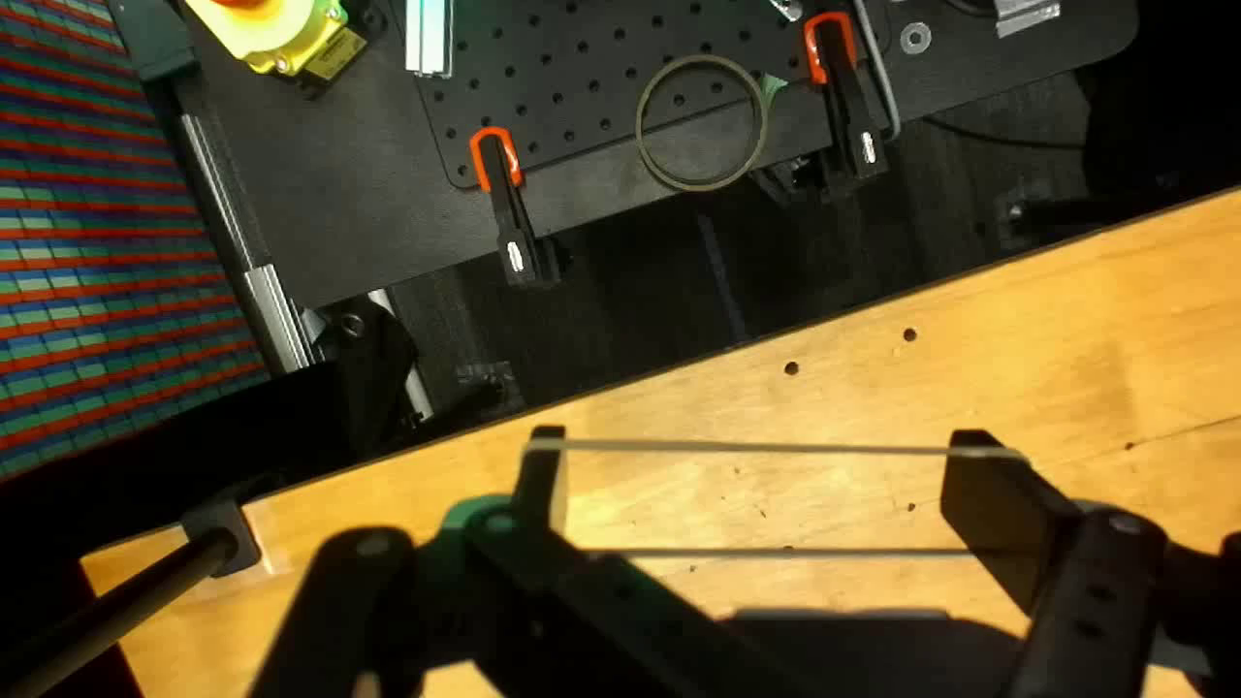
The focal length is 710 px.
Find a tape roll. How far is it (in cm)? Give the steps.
Location: (713, 182)
Edges: (701, 54), (701, 191)
Apparent size = 191 - 54 = 137 px
Physical size ≈ 9.0 cm
Distance = focal length * physical size / apparent size = 710 * 9.0 / 137 = 46.6 cm
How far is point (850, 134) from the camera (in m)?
0.47
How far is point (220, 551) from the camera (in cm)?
51.5
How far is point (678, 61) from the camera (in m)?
0.47
